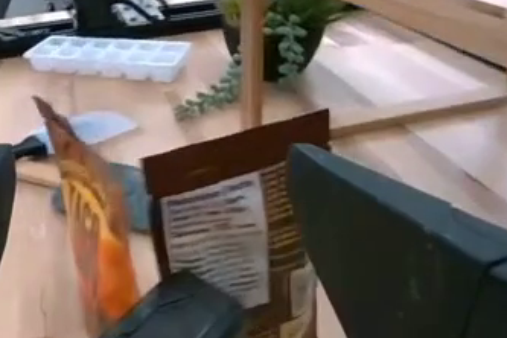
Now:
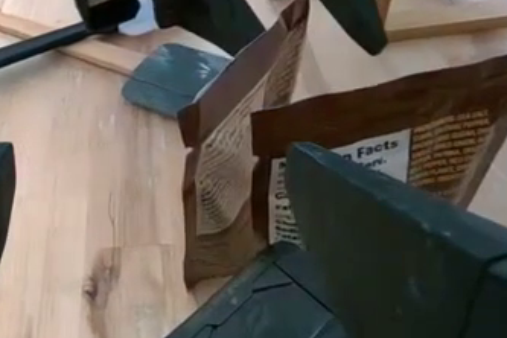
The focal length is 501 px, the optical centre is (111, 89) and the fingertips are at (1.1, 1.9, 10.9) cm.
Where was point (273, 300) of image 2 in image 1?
[175, 311]
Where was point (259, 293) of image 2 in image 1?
[164, 306]
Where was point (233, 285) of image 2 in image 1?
[143, 303]
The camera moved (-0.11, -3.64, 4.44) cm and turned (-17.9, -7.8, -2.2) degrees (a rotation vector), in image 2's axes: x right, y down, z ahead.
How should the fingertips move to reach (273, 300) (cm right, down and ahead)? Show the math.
In image 1: (175, 311)
Lens distortion: small
Corrected for the turn = (175, 311) rotated by (17.9, 7.8, 2.2) degrees = (233, 148)
Disparity in y = 148 - 300 = -152 px
Pixels from centre = 148 - 89 = 59 px
Depth = (focal length × move down - pixels from centre × move ahead) / disparity = (501 × (-3.64) - 59 × 4.44) / (-152) = (-1823.64 - 261.96) / (-152) = -2085.6 / (-152) = 13.7 cm
Right of the camera = (x - centre x) × depth / focal length = (273 - 111) × 13.7 / 501 = 4.4 cm
Down from the camera = (y - centre y) × depth / focal length = (300 - 89) × 13.7 / 501 = 5.8 cm
Offset = (right, down, depth) - fingertips = (4.4, 5.8, 13.7) - (1.1, 1.9, 10.9) = (3.3, 3.9, 2.8) cm
If I closed now, would that point be between the fingertips? no
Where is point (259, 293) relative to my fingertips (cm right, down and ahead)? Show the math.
In image 1: (164, 306)
Lens distortion: small
Corrected for the turn = (164, 306) rotated by (17.9, 7.8, 2.2) degrees = (223, 143)
Disparity in y = 143 - 293 = -150 px
Pixels from centre = 143 - 89 = 54 px
Depth = (focal length × move down - pixels from centre × move ahead) / disparity = (501 × (-3.64) - 54 × 4.44) / (-150) = (-1823.64 - 239.76) / (-150) = -2063.4 / (-150) = 13.8 cm
Right of the camera = (x - centre x) × depth / focal length = (259 - 111) × 13.8 / 501 = 4.1 cm
Down from the camera = (y - centre y) × depth / focal length = (293 - 89) × 13.8 / 501 = 5.6 cm
Offset = (right, down, depth) - fingertips = (4.1, 5.6, 13.8) - (1.1, 1.9, 10.9) = (3.0, 3.7, 2.9) cm
If I closed now, would that point be between the fingertips? no
